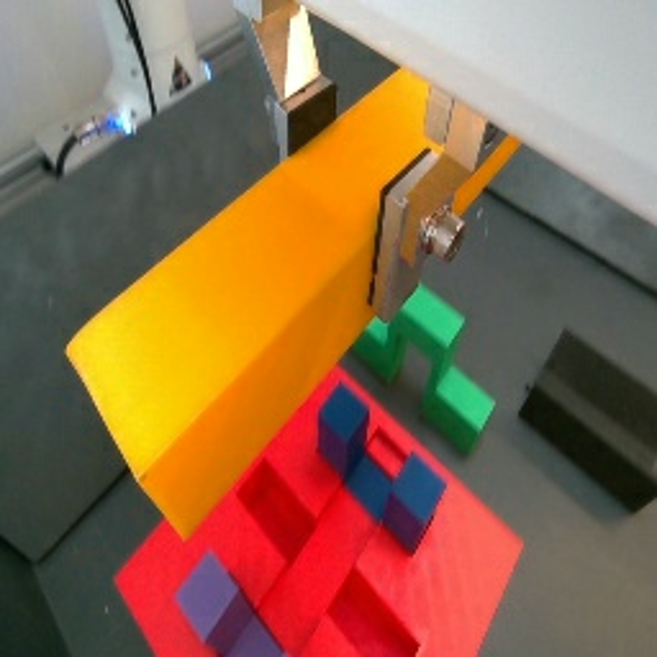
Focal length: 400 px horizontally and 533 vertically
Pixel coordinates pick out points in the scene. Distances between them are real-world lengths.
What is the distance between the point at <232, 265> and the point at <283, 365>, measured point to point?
The 3D distance between the point at <232, 265> and the point at <283, 365> comes to 2.7 cm.

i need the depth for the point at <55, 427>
From where the picture was taken, the point at <55, 427> is about 37.2 cm away.

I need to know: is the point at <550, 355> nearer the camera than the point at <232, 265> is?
no

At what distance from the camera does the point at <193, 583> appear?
As far as I can tell, the point at <193, 583> is 26.0 cm from the camera.

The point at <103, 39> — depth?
The camera is separated from the point at <103, 39> by 71.4 cm.

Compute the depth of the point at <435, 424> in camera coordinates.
The range from the camera to the point at <435, 424> is 42.6 cm.

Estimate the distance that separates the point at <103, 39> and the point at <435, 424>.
Between the point at <103, 39> and the point at <435, 424>, the distance is 74.9 cm.

